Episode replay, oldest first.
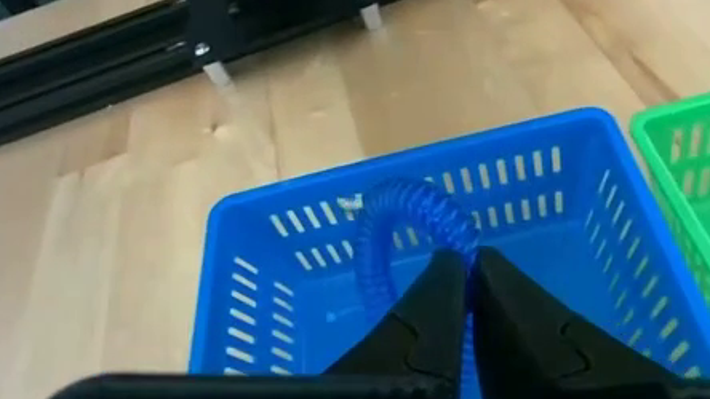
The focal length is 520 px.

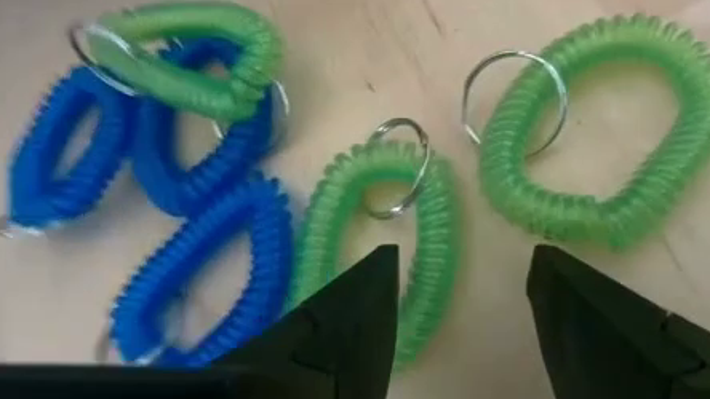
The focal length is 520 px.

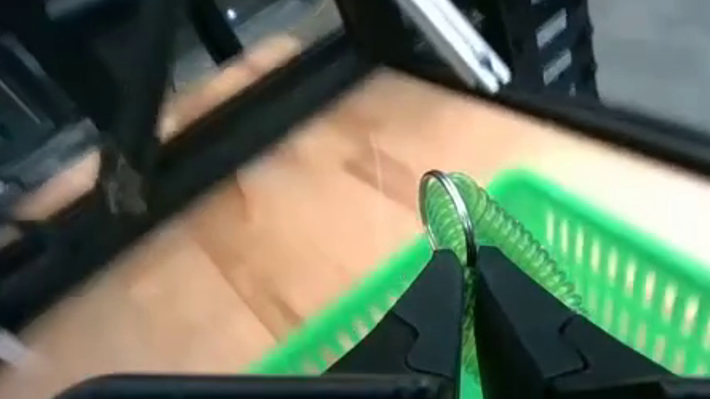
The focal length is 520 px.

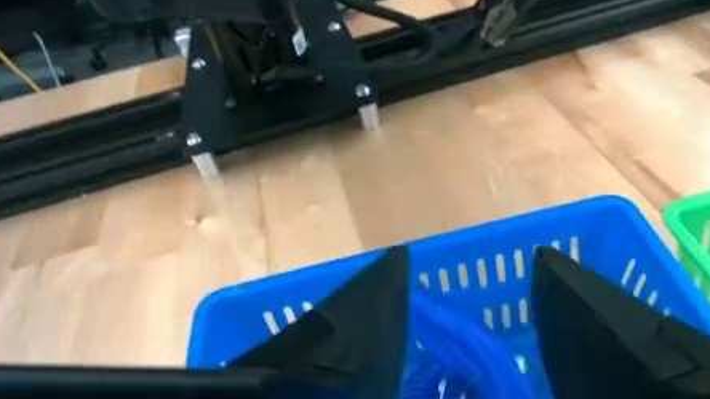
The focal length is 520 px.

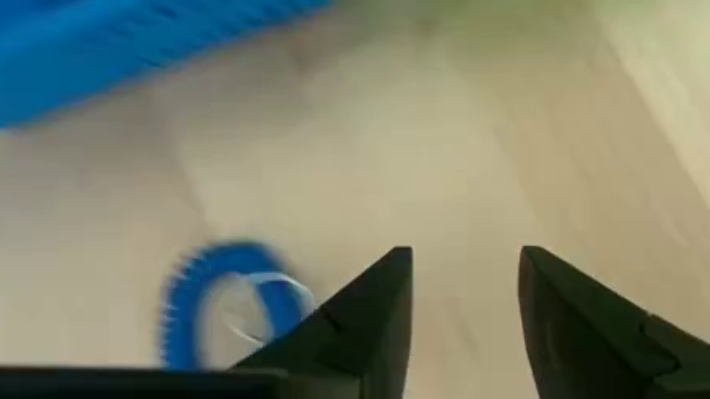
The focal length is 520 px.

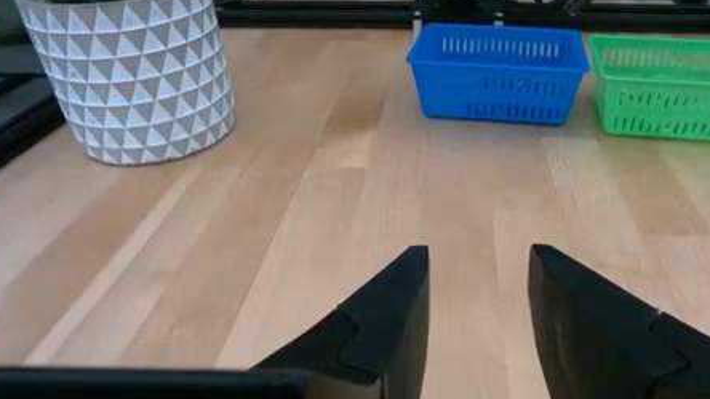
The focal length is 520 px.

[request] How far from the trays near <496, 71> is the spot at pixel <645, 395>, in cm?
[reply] 38.3 centimeters
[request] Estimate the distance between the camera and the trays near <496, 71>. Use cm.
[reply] 41.0 centimeters
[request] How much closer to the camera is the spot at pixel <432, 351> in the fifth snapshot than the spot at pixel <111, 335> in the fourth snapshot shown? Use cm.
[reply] 10.0 centimeters
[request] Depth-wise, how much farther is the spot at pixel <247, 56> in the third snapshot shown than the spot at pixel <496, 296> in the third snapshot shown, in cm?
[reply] 44.6 centimeters
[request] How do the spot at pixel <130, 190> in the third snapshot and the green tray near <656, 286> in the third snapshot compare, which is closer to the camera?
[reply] the green tray near <656, 286> in the third snapshot
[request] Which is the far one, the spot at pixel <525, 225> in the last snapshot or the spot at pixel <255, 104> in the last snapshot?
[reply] the spot at pixel <255, 104> in the last snapshot
